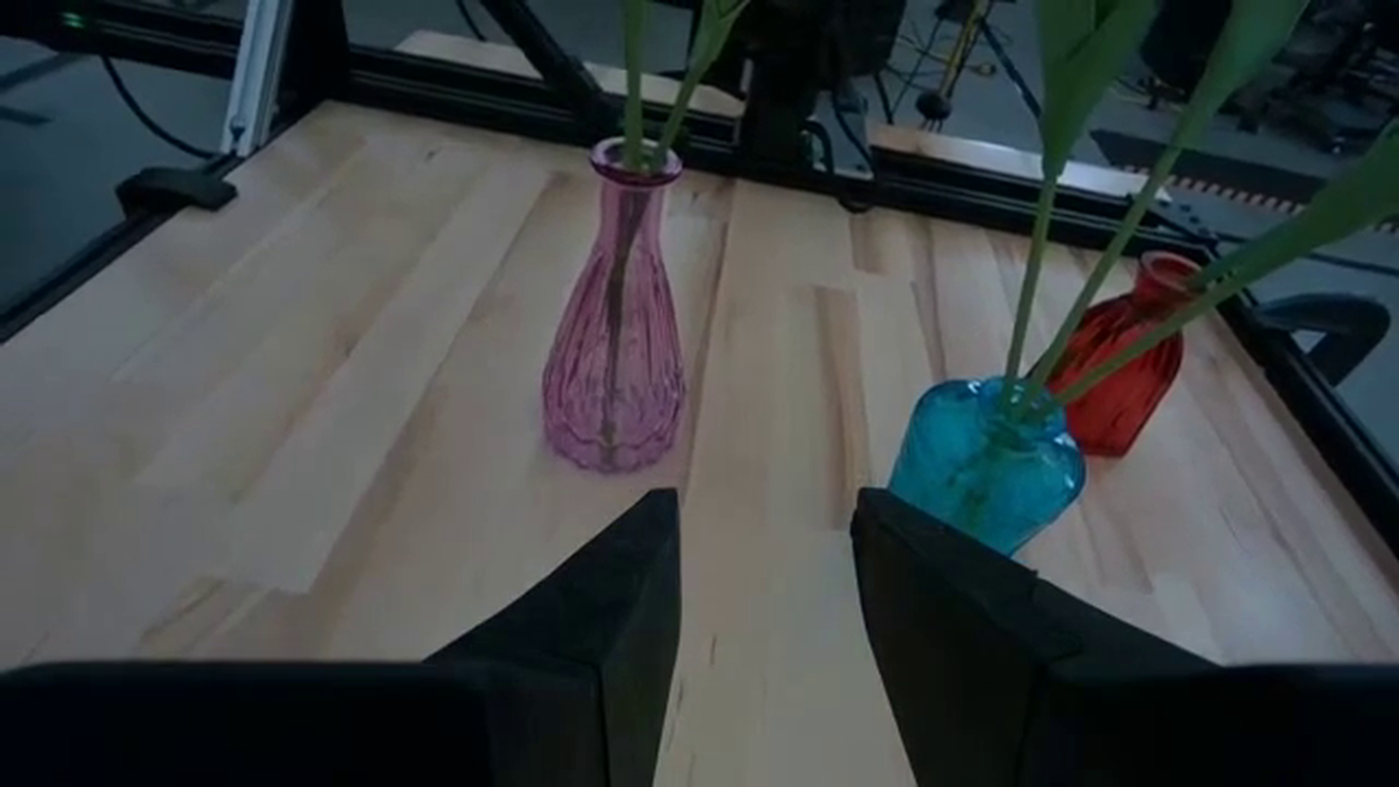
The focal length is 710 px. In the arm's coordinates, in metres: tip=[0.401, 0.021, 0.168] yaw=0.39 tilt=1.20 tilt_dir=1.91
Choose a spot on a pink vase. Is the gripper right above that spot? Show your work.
Pink vase: pixel (615, 329)
Where the gripper would land: below the image
Offset right in the image ≈ -0.038 m
Offset up in the image ≈ 0.174 m
Image right, in the arm's axes = (cos(yaw), sin(yaw)) = (cos(0.39), sin(0.39)) = (0.925, 0.380)
Image up, in the arm's axes = (-sin(yaw), cos(yaw)) = (-0.380, 0.925)
Move = offset right × image right + offset up × image up = -0.038 × (0.925, 0.380) + 0.174 × (-0.380, 0.925) = (-0.101, 0.147) m
Target = tip + move = (0.401, 0.021) + (-0.101, 0.147) = (0.300, 0.168) m
Length of the move = √((-0.101)² + 0.147²) = 0.178 m
Lined up (within 0.02 m)? 0.178 ≥ 0.02, so no
